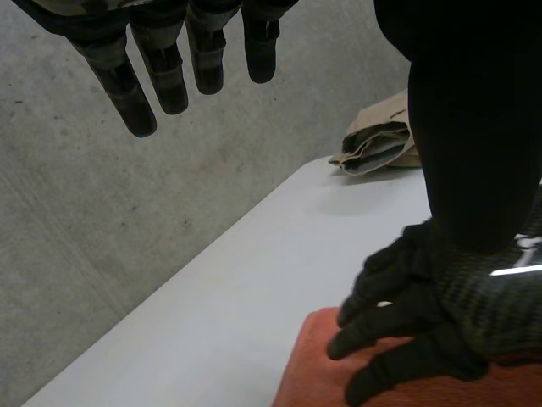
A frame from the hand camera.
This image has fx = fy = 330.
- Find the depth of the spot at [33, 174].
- 0.575 meters
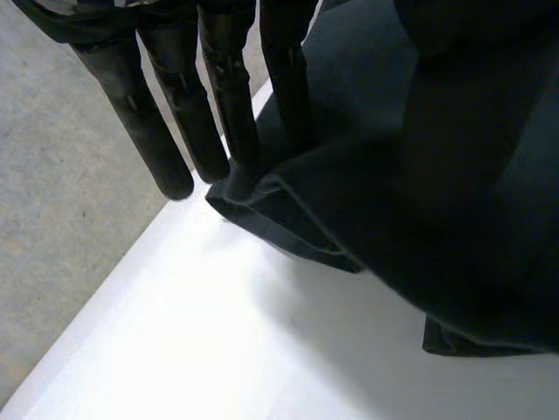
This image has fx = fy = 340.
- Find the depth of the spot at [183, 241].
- 0.431 meters
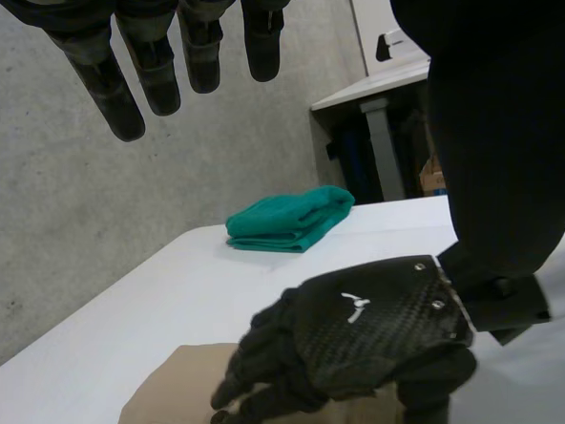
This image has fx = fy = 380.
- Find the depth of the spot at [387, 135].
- 1.682 meters
